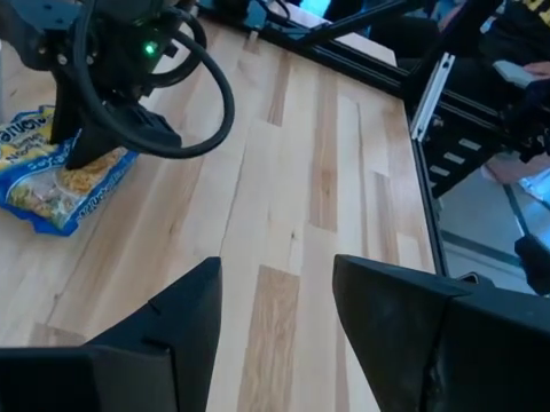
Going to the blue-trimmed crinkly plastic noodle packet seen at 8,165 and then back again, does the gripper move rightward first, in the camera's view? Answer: no
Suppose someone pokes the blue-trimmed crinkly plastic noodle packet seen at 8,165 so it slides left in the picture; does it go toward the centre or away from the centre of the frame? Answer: away from the centre
